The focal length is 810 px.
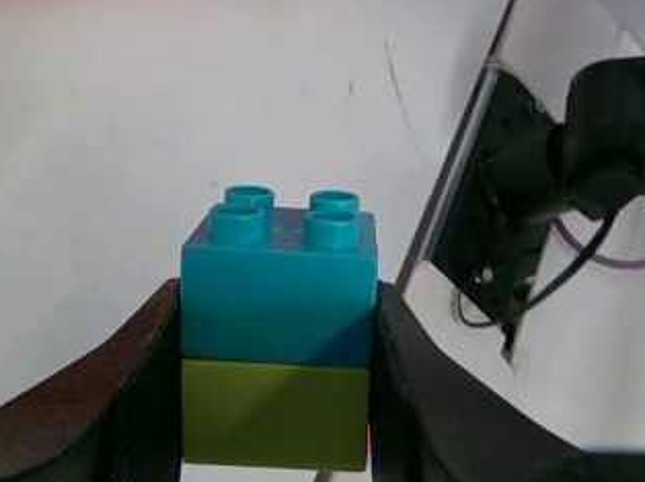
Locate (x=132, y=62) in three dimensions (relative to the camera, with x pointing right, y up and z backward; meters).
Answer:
(-0.101, 0.095, -0.423)

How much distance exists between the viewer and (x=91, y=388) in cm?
9.4

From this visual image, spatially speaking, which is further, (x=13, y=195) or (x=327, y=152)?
(x=327, y=152)

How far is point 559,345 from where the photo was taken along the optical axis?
614 millimetres

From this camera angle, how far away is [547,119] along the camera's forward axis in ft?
2.130

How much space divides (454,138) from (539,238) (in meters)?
0.101

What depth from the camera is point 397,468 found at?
9.8 centimetres

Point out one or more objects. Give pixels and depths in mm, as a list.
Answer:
- yellow-green brick (276,415): 133 mm

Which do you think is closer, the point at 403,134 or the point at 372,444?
the point at 372,444

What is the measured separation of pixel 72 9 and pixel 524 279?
0.363 metres

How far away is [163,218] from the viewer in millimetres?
414

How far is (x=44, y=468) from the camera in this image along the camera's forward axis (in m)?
0.067

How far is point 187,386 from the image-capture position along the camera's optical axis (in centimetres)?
13.1

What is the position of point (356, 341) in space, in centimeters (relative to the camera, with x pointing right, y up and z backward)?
(0.5, -1.6, -12.9)

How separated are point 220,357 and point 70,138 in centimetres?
28.9

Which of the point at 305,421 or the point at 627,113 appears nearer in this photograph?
the point at 305,421

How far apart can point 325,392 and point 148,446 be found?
0.037 meters

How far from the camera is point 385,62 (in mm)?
554
